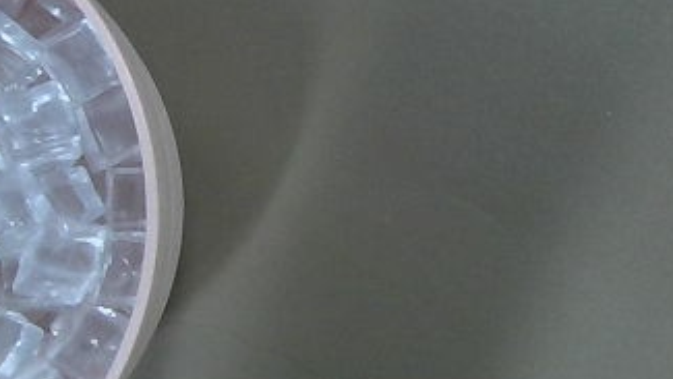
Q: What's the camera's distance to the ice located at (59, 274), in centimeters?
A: I'd estimate 31.3 cm.
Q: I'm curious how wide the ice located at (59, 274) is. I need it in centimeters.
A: Roughly 2.6 cm.
